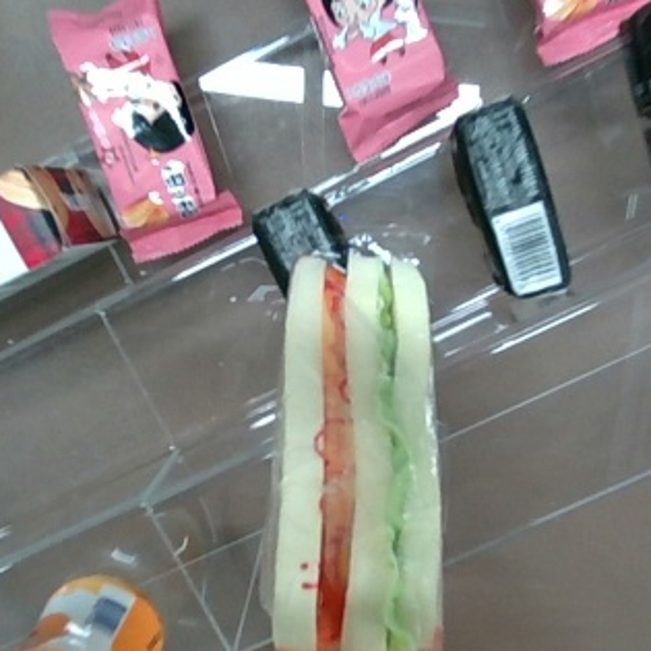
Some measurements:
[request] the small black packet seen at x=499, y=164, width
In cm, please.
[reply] I'd put it at 2.9 centimeters.
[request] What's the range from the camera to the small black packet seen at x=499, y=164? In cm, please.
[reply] The small black packet seen at x=499, y=164 sits about 29.2 centimeters away.
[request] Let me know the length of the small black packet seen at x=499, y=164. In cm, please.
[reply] Approximately 7.1 centimeters.
